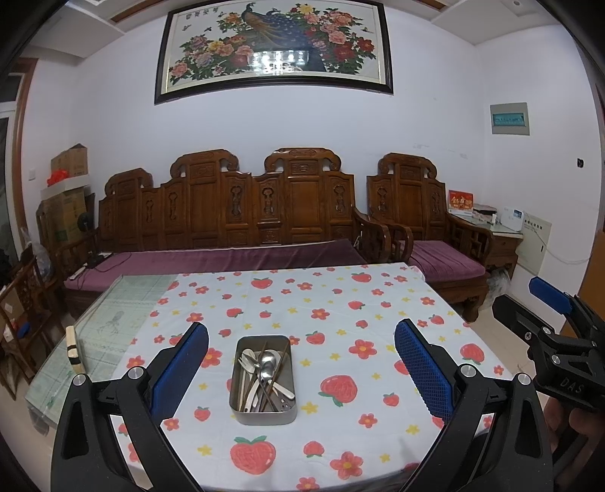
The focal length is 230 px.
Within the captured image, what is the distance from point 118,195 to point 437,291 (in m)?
2.368

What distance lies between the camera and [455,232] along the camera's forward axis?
1.489 m

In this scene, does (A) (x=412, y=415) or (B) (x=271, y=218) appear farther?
(B) (x=271, y=218)

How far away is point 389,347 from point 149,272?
1299 mm

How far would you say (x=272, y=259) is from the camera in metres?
1.337

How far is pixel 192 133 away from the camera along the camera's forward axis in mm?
1374

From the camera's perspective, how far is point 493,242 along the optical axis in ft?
3.557

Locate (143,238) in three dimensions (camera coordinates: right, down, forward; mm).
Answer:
(-1226, -145, 1488)

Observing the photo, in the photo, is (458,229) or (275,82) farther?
(458,229)

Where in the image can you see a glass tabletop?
[125, 307]

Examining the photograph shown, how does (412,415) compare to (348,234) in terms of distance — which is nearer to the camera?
(412,415)

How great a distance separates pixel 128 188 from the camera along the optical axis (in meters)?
1.411

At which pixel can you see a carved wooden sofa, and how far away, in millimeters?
(235,211), 1526 millimeters

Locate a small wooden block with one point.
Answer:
(74, 347)

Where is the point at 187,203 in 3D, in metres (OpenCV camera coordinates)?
(-0.816, -0.382, 1.490)

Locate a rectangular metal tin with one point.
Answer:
[242, 410]

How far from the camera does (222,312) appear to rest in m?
0.691

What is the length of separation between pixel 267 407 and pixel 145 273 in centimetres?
117.7

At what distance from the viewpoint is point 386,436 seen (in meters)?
0.316

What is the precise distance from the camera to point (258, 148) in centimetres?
146.8

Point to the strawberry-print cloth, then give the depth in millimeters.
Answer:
[340, 302], 742 millimeters

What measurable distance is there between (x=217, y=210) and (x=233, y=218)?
5.31 inches
